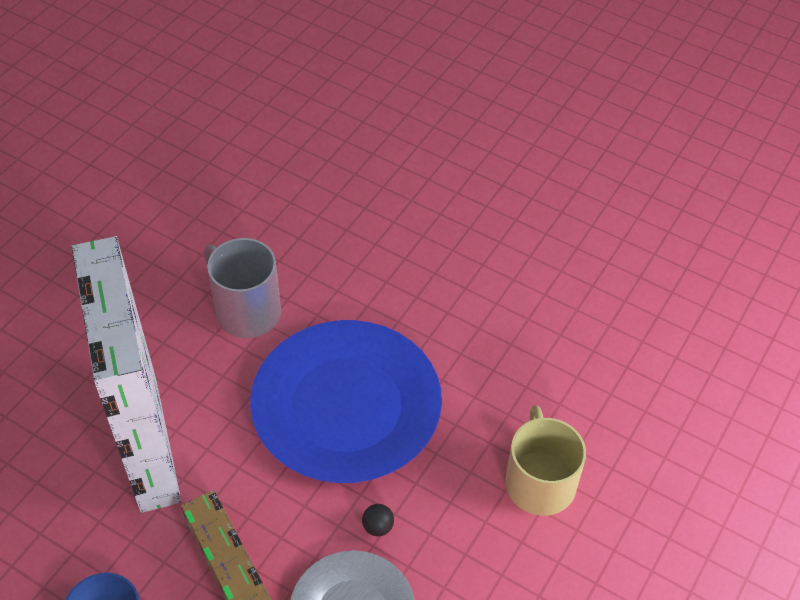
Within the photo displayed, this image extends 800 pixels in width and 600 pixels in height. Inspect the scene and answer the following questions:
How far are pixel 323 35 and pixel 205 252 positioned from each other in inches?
22.07

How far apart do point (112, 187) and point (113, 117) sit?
15.2 centimetres

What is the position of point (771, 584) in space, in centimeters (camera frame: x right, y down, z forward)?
(45.0, 34.5, 143.2)

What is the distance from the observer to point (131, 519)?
1.47 m

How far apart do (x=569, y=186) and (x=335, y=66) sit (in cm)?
45.3

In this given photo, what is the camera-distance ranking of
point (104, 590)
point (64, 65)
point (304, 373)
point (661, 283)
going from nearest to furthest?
point (104, 590)
point (304, 373)
point (661, 283)
point (64, 65)

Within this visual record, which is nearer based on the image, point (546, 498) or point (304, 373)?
point (546, 498)

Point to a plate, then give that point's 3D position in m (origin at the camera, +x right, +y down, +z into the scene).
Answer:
[346,401], at (-0.071, 0.135, 1.573)

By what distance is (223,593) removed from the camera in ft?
4.58

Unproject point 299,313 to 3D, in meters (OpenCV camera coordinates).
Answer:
(-0.142, 0.019, 1.664)

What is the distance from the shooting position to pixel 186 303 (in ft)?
5.48

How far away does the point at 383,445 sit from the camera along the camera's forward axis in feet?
5.02

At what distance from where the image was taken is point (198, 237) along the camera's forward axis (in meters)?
1.74

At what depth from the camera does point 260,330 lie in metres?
1.63

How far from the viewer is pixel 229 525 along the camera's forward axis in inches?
56.14

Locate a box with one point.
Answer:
(125, 373)

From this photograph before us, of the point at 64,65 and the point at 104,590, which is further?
the point at 64,65

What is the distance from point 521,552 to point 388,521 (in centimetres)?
16.9

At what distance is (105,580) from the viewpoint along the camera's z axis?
1.40 m
